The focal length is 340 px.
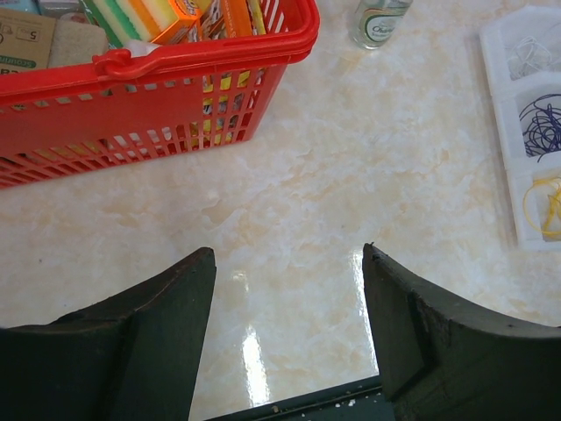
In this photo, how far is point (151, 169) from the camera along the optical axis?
45.1cm

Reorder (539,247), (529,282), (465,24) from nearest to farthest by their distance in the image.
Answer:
1. (539,247)
2. (529,282)
3. (465,24)

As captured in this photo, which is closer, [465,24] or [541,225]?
[541,225]

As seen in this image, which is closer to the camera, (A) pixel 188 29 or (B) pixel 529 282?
(A) pixel 188 29

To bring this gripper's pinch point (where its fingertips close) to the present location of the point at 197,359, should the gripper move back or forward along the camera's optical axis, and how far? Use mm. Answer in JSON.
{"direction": "back", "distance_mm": 28}

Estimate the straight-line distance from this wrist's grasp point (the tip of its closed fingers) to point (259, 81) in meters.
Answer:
0.216

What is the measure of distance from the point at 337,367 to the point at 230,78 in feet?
1.177

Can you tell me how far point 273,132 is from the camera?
1.599 feet

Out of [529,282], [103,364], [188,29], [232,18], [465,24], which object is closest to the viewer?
[103,364]

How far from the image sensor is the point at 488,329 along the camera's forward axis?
0.061 metres

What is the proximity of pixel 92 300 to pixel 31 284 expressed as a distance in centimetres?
7.3

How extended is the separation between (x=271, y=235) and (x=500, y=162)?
14.98 inches

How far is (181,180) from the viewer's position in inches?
17.86

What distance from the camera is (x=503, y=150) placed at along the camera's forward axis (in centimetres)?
50.6

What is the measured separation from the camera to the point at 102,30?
322 mm

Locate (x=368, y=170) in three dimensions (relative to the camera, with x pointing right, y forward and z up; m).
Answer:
(0.121, 0.496, 0.059)

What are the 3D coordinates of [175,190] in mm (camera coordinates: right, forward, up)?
(-144, 449, 27)

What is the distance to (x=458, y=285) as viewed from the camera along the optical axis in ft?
1.569

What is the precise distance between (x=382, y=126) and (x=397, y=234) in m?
0.164

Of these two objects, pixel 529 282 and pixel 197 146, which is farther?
pixel 529 282

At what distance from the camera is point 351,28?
544mm

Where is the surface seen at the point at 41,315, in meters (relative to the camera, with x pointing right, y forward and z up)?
(-0.284, 0.395, -0.122)

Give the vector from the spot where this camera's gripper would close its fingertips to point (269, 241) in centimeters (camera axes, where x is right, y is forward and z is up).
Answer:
(-2.1, 30.4, -2.1)

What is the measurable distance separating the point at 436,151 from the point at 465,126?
7.1 centimetres

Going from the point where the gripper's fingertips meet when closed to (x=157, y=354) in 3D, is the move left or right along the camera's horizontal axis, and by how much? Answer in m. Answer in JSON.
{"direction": "left", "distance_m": 0.033}

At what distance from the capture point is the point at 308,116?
19.73 inches

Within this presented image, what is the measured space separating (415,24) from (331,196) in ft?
1.114
